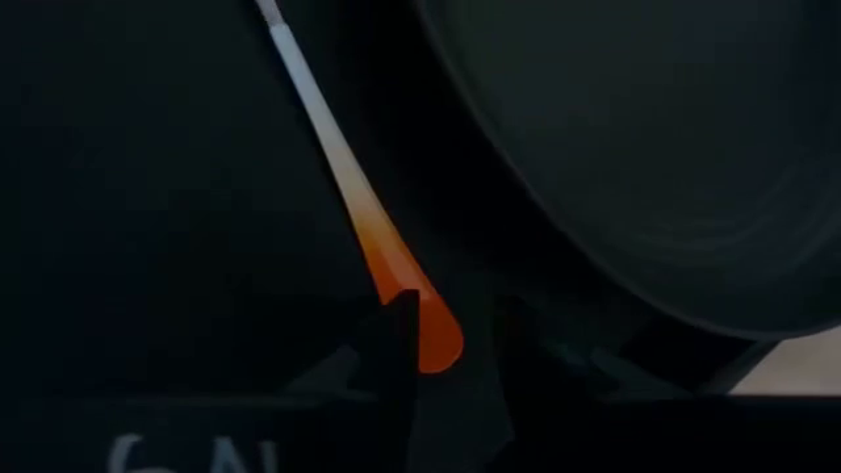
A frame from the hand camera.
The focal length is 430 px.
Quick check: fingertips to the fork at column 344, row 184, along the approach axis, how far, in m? 0.009 m.
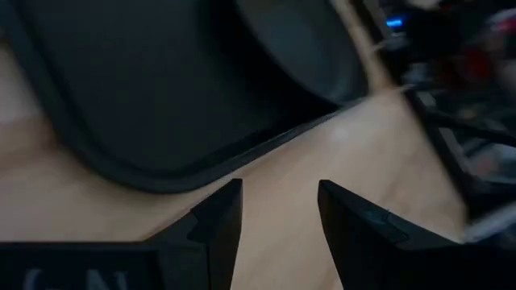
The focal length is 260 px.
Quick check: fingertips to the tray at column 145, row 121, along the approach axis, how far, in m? 0.085 m.
